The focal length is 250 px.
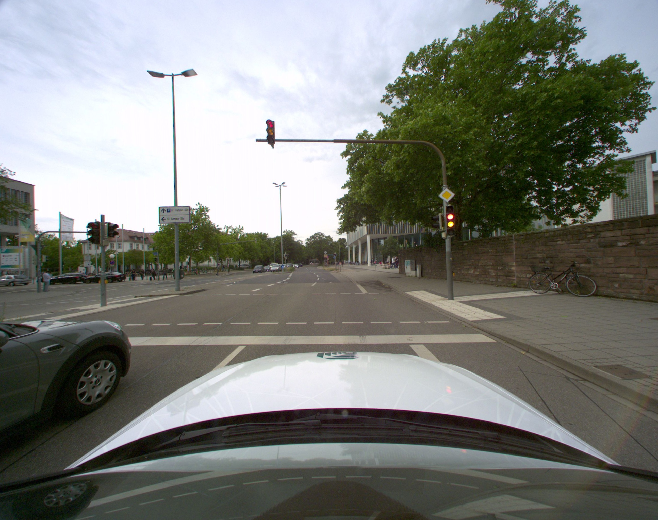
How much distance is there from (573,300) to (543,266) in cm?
210

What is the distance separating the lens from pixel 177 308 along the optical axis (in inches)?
332

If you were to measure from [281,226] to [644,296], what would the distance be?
3804 cm

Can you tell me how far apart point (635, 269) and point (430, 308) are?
17.8 ft

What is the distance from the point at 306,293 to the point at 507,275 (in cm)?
920

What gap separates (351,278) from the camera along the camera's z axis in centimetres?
2271

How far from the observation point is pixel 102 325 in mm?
2752

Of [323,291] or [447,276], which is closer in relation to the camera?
[323,291]

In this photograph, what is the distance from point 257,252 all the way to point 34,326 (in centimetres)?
7214

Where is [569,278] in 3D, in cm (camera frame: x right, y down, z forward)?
(765, 64, 800)

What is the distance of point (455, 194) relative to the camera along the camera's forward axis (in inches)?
357

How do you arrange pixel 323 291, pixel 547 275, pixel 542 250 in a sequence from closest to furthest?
pixel 547 275 < pixel 542 250 < pixel 323 291

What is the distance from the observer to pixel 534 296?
8.14m

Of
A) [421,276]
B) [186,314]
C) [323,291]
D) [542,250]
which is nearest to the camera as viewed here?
[186,314]

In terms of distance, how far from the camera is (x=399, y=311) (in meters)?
7.27

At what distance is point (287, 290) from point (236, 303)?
4581 millimetres

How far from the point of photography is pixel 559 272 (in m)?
8.75

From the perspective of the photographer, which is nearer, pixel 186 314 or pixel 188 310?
pixel 186 314

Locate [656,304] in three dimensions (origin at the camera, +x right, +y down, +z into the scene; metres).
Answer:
(7.93, 1.11, 6.04)

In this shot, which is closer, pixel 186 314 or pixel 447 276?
pixel 186 314

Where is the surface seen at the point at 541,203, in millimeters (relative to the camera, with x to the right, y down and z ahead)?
(13468, -3511, 15943)

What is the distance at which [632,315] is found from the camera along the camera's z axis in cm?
528

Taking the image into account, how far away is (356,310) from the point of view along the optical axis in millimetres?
7570
